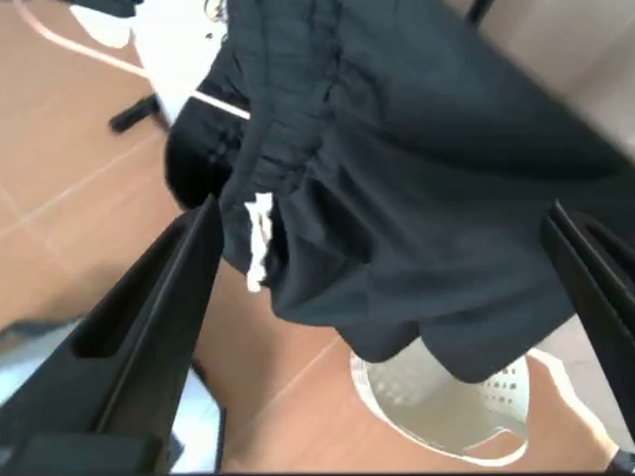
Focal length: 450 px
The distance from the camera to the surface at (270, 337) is 1.213 metres.
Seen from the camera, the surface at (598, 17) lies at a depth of 0.556 metres.
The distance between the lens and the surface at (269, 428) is 1.133 metres.
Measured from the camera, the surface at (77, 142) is 1.337 metres away.
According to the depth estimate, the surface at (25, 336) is 0.922 metres from the camera.
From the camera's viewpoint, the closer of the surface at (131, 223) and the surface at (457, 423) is the surface at (457, 423).
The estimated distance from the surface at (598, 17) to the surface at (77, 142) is 1.327 metres.
